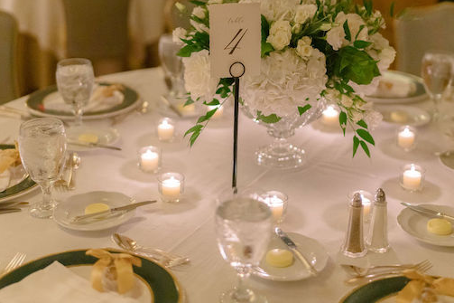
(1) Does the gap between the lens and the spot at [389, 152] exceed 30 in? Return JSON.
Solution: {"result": true}
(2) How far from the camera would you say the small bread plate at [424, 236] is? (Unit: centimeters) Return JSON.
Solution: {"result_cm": 181.9}
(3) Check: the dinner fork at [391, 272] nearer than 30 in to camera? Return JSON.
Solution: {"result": false}
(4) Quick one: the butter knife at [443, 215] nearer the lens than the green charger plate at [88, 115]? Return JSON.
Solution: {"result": true}
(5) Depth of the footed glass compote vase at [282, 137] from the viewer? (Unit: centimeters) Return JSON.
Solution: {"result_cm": 213.4}
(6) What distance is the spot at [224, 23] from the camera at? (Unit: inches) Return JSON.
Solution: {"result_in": 70.5}
